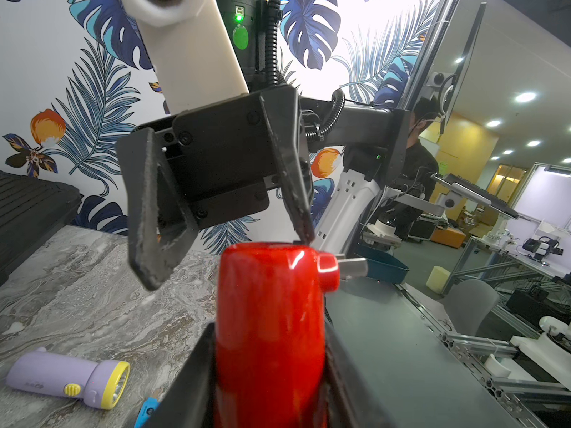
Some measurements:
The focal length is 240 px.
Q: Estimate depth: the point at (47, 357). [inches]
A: 11.2in
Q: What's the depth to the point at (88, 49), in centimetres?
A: 49.6cm
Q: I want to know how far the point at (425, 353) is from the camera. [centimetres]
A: 61.5cm
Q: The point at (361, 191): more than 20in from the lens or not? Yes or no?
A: no
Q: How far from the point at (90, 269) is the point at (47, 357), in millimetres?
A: 217mm
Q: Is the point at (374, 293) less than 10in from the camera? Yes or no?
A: no
